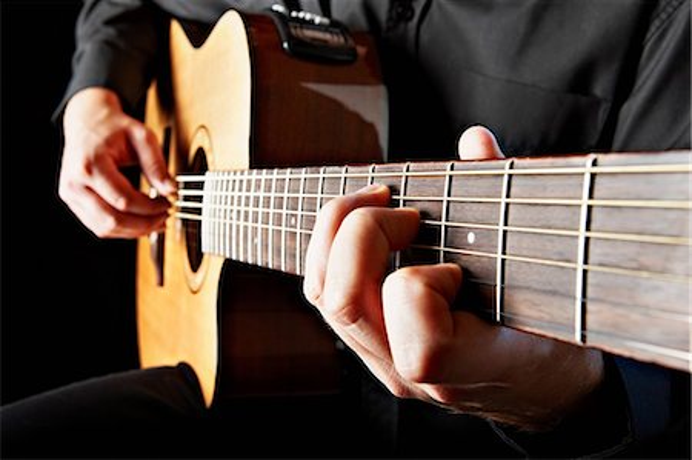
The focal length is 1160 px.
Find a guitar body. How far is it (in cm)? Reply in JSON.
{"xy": [232, 134], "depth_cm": 86.1}
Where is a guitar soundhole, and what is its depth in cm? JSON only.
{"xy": [196, 222], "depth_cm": 90.8}
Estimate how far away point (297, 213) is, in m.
0.671
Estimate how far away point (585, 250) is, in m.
0.510
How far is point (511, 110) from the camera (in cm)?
81.2
